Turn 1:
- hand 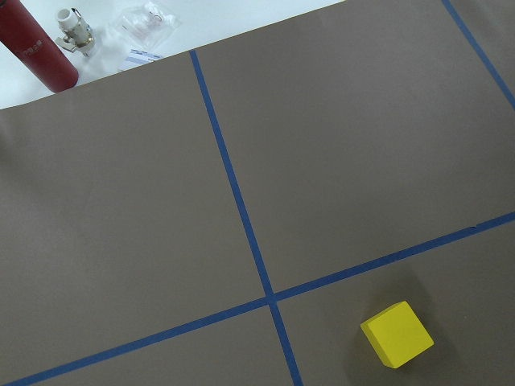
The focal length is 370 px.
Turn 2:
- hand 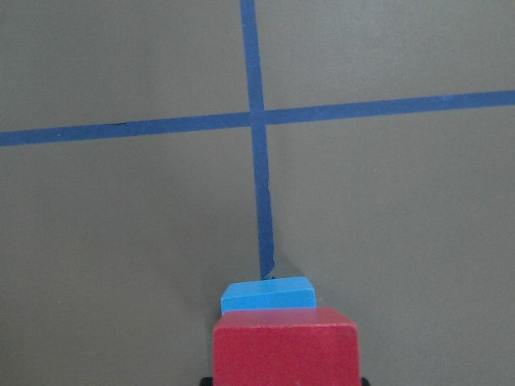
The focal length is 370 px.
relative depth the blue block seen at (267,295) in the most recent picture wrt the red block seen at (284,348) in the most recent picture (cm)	5.3
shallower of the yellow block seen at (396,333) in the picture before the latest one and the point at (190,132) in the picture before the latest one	yellow block seen at (396,333) in the picture before the latest one
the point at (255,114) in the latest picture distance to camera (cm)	25.2
